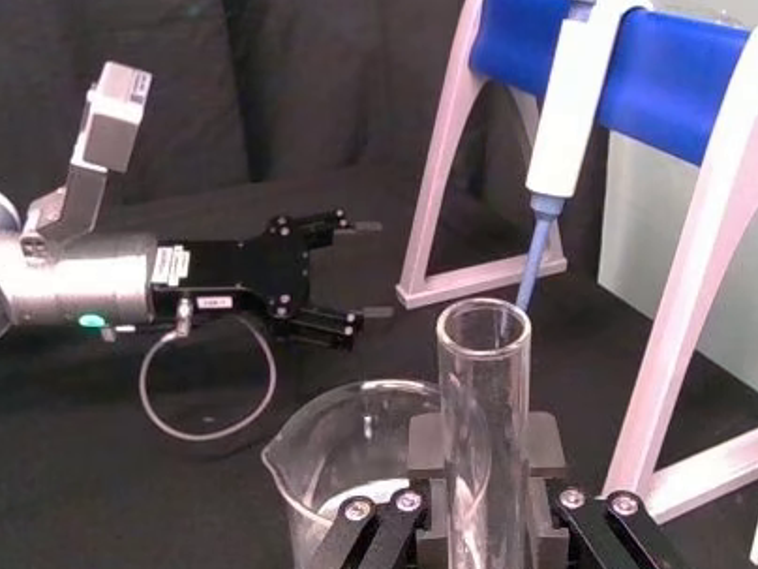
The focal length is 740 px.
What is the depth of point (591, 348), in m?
0.591
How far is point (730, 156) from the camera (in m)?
0.344
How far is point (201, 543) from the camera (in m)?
0.416
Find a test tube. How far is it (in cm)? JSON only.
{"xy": [485, 333], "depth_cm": 14.0}
